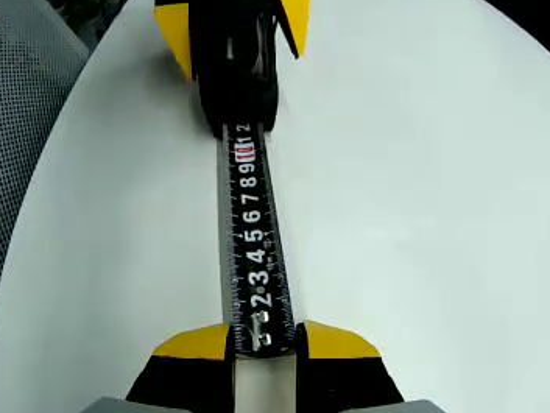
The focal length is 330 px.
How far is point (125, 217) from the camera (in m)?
0.169
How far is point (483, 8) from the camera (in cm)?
38.4
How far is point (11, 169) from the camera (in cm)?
20.0
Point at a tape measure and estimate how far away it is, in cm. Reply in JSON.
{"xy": [257, 276], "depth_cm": 13.1}
